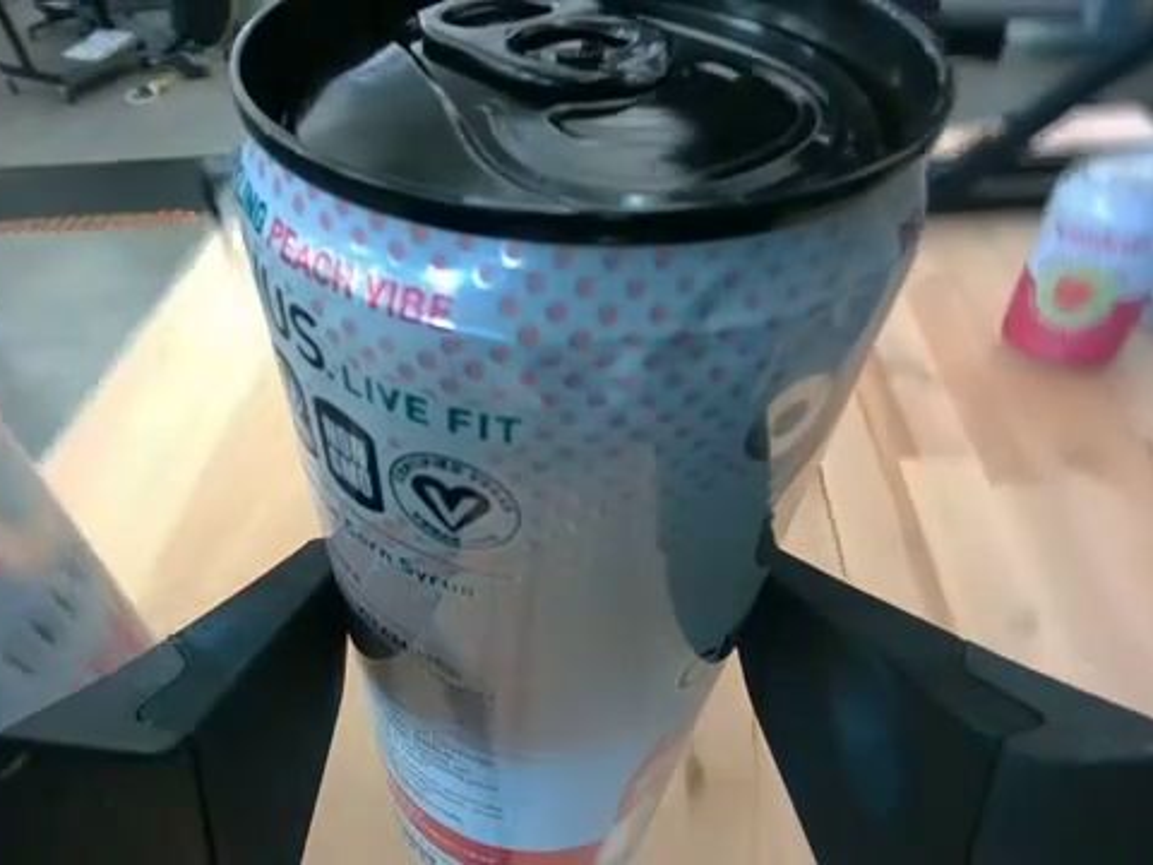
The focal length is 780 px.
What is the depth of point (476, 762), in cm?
9.6
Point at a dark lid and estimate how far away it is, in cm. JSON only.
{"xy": [659, 121], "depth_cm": 6.6}
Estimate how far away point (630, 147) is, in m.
0.06
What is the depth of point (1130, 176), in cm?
42.2
